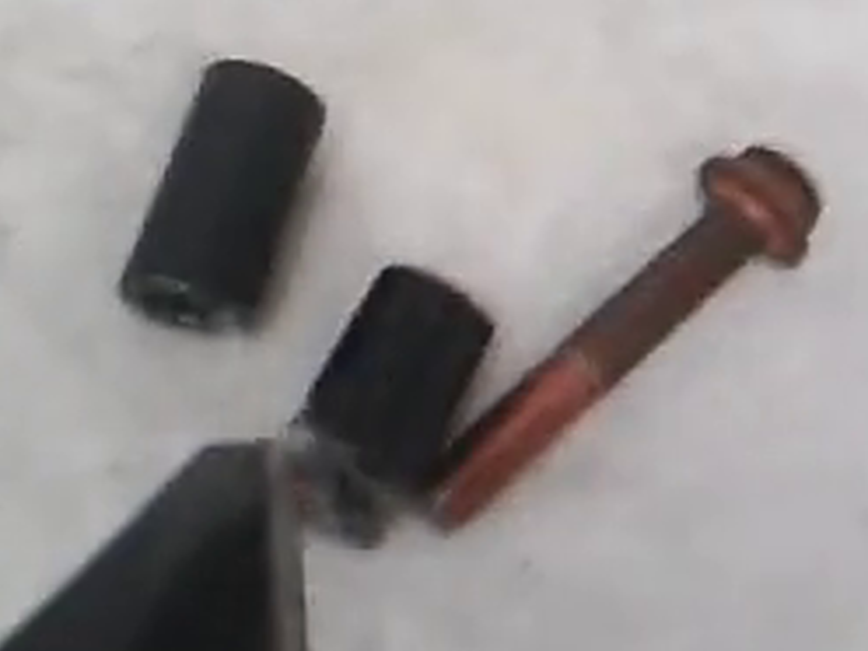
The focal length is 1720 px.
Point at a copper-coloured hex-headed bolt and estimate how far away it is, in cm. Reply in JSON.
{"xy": [757, 208], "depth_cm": 24.1}
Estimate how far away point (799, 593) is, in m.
0.233
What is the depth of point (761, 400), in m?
0.240
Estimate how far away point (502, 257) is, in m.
0.236
